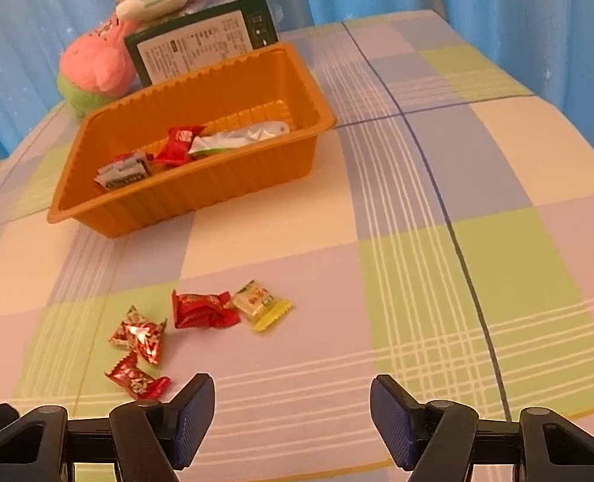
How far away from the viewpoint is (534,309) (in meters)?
0.255

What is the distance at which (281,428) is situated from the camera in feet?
0.790

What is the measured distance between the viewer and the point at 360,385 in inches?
9.81

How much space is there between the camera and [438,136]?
411 mm

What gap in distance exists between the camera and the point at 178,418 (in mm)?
94

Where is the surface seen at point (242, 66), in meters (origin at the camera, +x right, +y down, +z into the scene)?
(-0.064, -0.207, 0.491)

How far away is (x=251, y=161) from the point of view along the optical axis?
1.216 feet

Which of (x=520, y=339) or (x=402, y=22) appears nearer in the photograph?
(x=520, y=339)

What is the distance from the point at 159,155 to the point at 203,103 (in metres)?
0.091

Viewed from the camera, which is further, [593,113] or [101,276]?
[593,113]

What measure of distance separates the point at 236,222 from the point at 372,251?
128mm

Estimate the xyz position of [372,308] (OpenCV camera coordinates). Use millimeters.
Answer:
(50, 45, 288)

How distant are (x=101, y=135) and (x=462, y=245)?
0.428m

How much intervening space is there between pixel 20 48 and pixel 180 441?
1.343 metres

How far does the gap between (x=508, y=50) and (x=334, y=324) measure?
2.659 feet

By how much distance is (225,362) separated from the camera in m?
0.284

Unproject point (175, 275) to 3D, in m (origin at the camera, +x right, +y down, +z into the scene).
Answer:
(-0.100, 0.028, 0.356)

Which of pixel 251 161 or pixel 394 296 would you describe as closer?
pixel 394 296

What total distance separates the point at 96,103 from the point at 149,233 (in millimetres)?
374

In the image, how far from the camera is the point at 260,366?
27.5cm

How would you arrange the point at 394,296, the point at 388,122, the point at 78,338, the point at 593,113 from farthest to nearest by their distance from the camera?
the point at 593,113 > the point at 388,122 > the point at 78,338 > the point at 394,296

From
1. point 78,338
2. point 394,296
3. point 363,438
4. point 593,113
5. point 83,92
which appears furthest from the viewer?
point 593,113

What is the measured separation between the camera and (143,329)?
29.9cm
